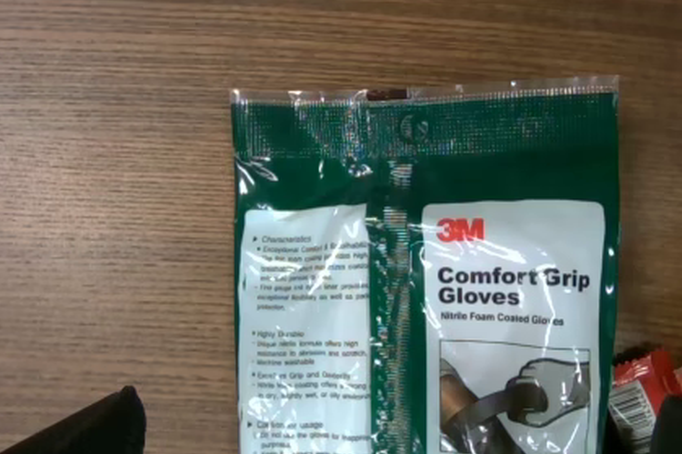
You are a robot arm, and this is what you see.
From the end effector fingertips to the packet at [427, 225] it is 94 mm.
